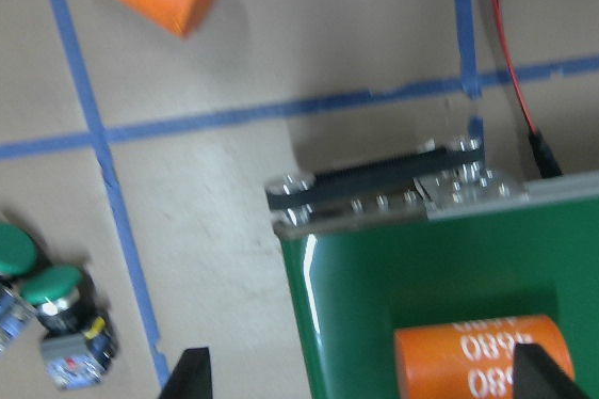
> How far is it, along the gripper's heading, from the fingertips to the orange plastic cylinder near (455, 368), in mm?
76mm
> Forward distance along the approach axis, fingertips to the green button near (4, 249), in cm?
15.4cm
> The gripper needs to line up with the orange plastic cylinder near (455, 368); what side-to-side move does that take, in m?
Right 0.053m
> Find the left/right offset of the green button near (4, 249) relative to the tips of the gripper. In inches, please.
Left 8.5in
